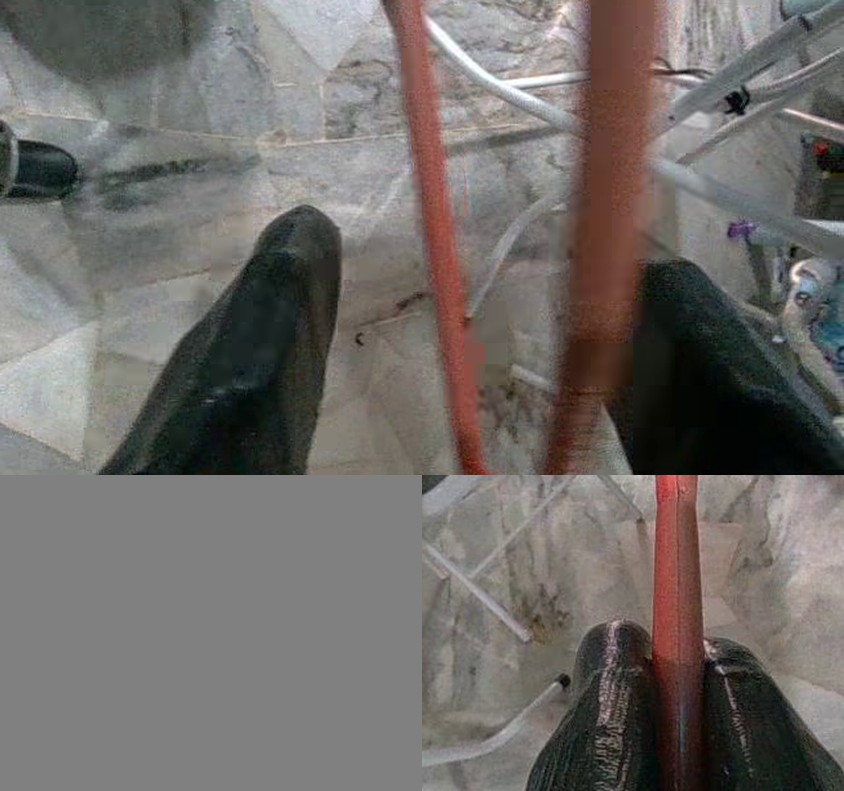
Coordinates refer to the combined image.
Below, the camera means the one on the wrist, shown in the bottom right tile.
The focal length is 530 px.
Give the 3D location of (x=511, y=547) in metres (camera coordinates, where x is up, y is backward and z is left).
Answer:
(0.230, -1.401, 0.326)

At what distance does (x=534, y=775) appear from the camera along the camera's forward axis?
0.07 metres

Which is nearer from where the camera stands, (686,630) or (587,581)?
(686,630)

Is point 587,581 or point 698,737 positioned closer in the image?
point 698,737

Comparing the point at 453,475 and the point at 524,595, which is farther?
the point at 524,595

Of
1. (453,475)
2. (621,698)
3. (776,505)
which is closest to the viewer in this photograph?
(621,698)

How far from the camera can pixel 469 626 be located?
4.230 ft

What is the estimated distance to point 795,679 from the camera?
0.93 meters

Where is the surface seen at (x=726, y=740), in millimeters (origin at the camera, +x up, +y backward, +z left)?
(-13, -65, -12)

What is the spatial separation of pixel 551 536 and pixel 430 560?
1.260ft

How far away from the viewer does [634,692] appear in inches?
2.76

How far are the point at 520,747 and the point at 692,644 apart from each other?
100.7 cm

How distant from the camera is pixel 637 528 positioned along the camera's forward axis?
1270 millimetres

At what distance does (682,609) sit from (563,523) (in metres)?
1.34

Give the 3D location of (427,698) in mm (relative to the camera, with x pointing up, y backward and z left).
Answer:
(-152, -1208, 474)

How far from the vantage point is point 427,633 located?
1336 mm

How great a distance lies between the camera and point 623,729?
2.53 inches

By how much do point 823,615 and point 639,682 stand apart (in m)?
0.97

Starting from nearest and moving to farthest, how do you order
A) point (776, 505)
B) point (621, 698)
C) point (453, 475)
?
1. point (621, 698)
2. point (453, 475)
3. point (776, 505)

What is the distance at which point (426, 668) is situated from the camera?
126.4 cm

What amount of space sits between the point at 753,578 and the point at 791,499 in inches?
9.27

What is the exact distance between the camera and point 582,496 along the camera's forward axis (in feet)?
4.64

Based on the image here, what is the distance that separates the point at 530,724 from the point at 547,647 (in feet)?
0.60
